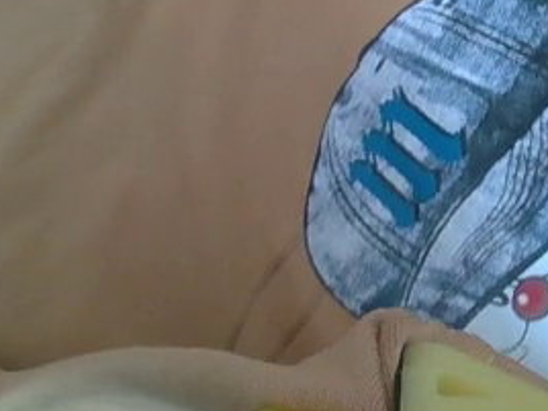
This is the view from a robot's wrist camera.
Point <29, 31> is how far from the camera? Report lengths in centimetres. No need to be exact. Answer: Around 24 cm
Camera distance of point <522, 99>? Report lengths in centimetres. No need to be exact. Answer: Around 26 cm
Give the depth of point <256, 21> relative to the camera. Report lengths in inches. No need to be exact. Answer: Around 10 in
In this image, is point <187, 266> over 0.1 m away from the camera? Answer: Yes
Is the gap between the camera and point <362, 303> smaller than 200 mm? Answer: No
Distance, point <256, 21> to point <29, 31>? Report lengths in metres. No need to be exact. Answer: Around 0.07 m
